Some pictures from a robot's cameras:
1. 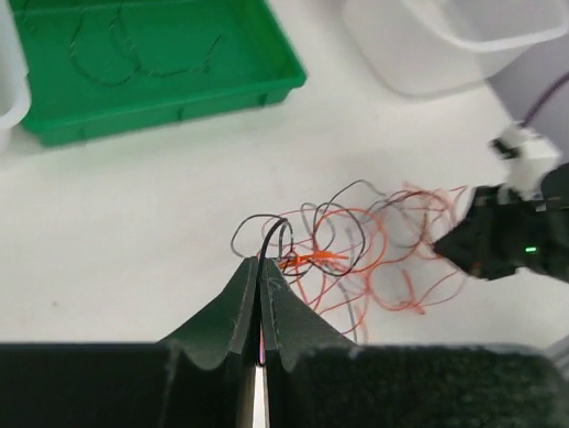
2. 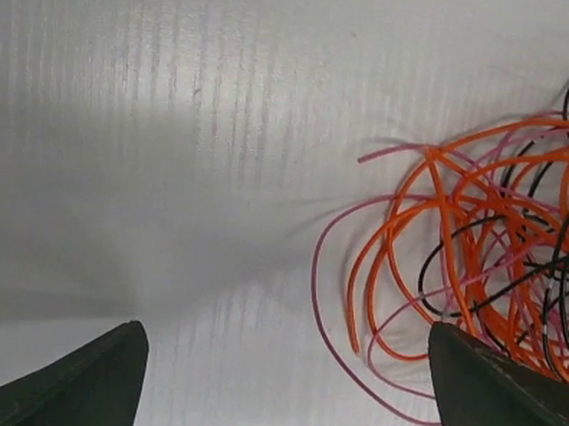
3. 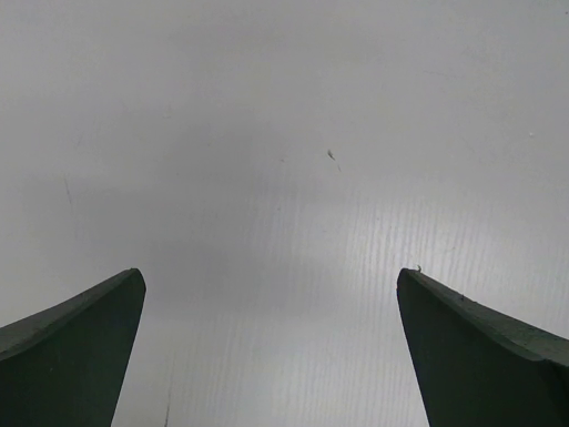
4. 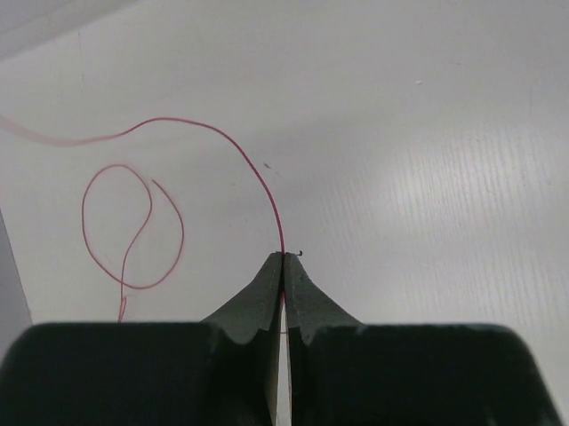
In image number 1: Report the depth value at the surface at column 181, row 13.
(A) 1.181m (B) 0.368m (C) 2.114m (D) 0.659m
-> D
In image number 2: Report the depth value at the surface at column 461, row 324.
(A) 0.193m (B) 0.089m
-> A
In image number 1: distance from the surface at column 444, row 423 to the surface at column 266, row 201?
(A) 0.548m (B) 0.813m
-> A
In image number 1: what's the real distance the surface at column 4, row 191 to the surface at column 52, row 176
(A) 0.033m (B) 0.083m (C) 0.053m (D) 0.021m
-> C
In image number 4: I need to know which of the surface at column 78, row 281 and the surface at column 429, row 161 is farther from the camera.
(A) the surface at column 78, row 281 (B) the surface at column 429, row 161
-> A
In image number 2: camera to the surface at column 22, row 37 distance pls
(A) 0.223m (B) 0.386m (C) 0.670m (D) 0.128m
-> D
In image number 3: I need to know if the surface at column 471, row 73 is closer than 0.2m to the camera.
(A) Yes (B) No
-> B
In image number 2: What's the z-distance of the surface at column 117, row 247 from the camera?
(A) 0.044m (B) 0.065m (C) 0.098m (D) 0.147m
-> D
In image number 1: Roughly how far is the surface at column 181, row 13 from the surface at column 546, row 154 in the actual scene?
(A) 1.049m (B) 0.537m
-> B
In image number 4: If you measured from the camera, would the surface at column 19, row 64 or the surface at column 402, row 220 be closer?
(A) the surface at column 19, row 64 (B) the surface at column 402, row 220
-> B
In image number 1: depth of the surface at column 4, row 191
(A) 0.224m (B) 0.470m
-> B
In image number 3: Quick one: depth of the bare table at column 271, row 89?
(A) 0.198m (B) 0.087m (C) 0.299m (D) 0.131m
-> C
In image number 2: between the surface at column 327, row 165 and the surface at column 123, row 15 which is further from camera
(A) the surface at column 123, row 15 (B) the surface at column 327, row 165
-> B
